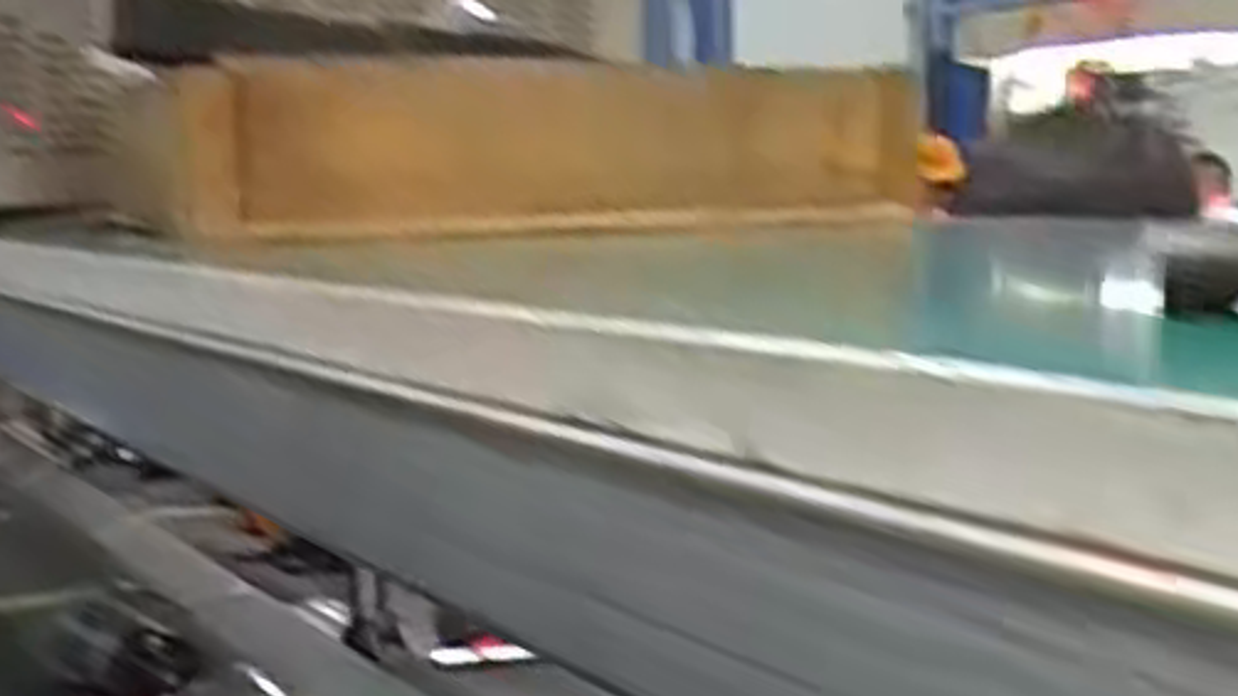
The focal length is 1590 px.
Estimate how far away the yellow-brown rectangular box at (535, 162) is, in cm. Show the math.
Edges: (163, 153), (916, 148)
True span ≈ 29.8 cm
Span in pixels = √((916 − 163)² + (153 − 148)²) = 753 px
Distance = focal length × true span ÷ span in pixels = 1590 × 29.8 ÷ 753 = 62.9 cm
